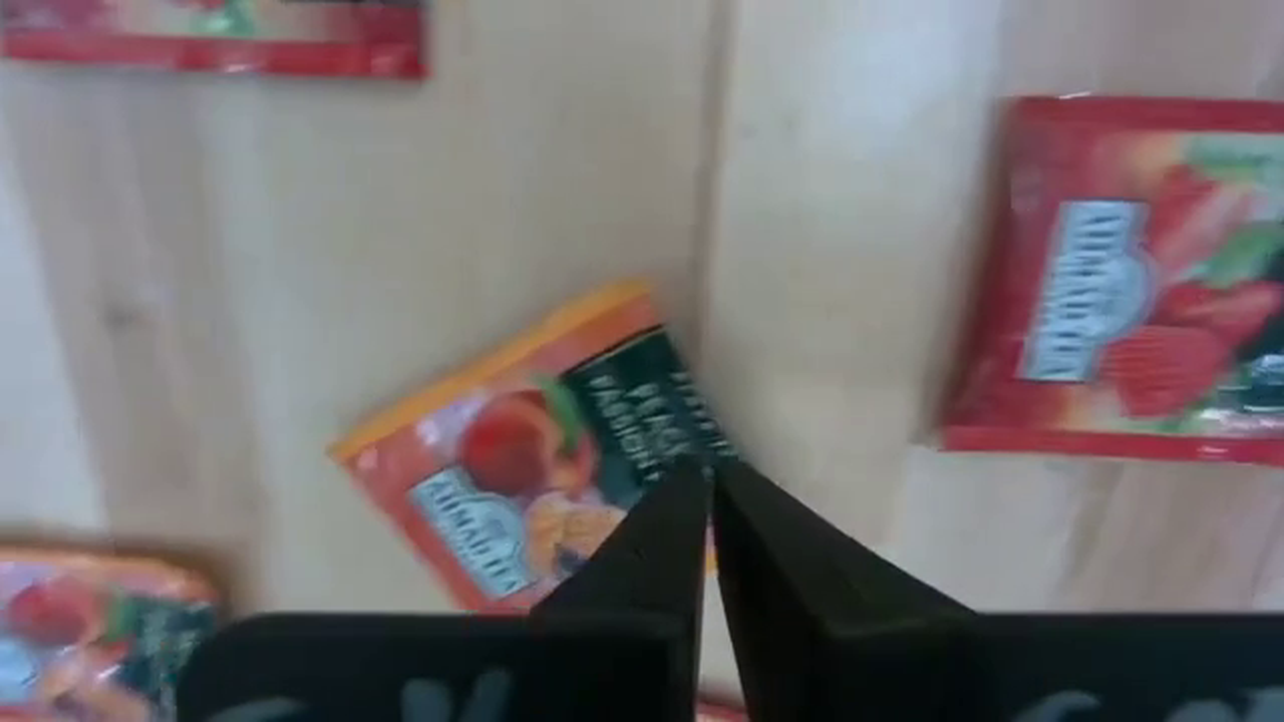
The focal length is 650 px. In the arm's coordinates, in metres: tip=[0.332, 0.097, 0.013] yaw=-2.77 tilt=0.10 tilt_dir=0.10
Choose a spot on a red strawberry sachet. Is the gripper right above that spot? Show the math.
Red strawberry sachet: at (1126, 353)
Where the gripper would land: (706, 428)
Offset right in the picture ≈ 0.075 m
Offset up in the picture ≈ 0.018 m
Picture right, in the arm's axes = (cos(yaw), sin(yaw)) = (cos(-2.77), sin(-2.77)) = (-0.932, -0.363)
Picture up, in the arm's axes = (-sin(yaw), cos(yaw)) = (0.363, -0.932)
Move = offset right × picture right + offset up × picture up = 0.075 × (-0.932, -0.363) + 0.018 × (0.363, -0.932) = (-0.063, -0.044) m
New position = tip + move = (0.332, 0.097) + (-0.063, -0.044) = (0.269, 0.053) m
Distance to move = √((-0.063)² + (-0.044)²) = 0.077 m
Lined up (within 0.02 m)? 0.077 ≥ 0.02, so no
